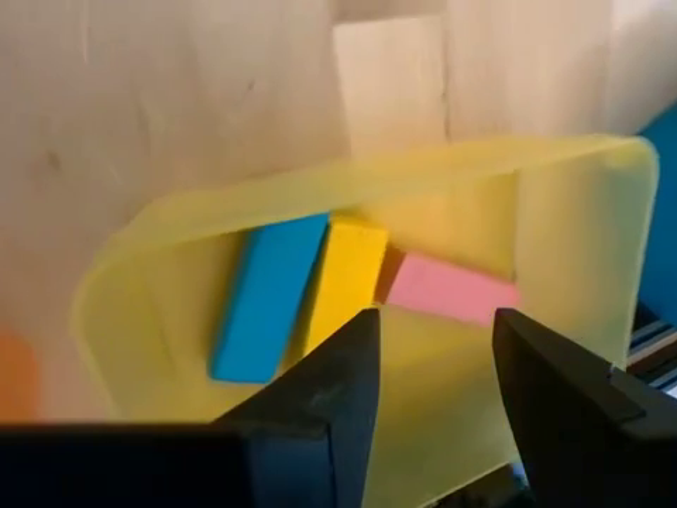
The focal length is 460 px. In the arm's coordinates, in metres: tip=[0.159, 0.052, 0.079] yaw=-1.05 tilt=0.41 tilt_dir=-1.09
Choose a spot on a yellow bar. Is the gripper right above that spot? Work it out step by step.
Yellow bar: pixel (342, 295)
Going straight down, the gripper lands at: (347, 235)
Offset right in the picture ≈ -0.003 m
Offset up in the picture ≈ -0.024 m
Picture right, in the arm's axes = (cos(yaw), sin(yaw)) = (cos(-1.05), sin(-1.05)) = (0.498, -0.867)
Picture up, in the arm's axes = (-sin(yaw), cos(yaw)) = (0.867, 0.498)
Move = offset right × picture right + offset up × picture up = -0.003 × (0.498, -0.867) + (-0.024) × (0.867, 0.498) = (-0.022, -0.009) m
Target = tip + move = (0.159, 0.052) + (-0.022, -0.009) = (0.137, 0.043) m
Distance to move = √((-0.022)² + (-0.009)²) = 0.024 m
Lined up (within 0.02 m)? 0.024 ≥ 0.02, so no
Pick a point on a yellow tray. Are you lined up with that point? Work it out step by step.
Yellow tray: pixel (528, 206)
Going straight down, the gripper lands at: (347, 235)
Offset right in the picture ≈ 0.104 m
Offset up in the picture ≈ -0.006 m, after correcting for the viewing angle (in raw pixels, the point is above the landing spot)
Picture right, in the arm's axes = (cos(yaw), sin(yaw)) = (cos(-1.05), sin(-1.05)) = (0.498, -0.867)
Picture up, in the arm's axes = (-sin(yaw), cos(yaw)) = (0.867, 0.498)
Move = offset right × picture right + offset up × picture up = 0.104 × (0.498, -0.867) + (-0.006) × (0.867, 0.498) = (0.047, -0.093) m
Target = tip + move = (0.159, 0.052) + (0.047, -0.093) = (0.206, -0.041) m
Distance to move = √(0.047² + (-0.093)²) = 0.104 m
Lined up (within 0.02 m)? 0.104 ≥ 0.02, so no
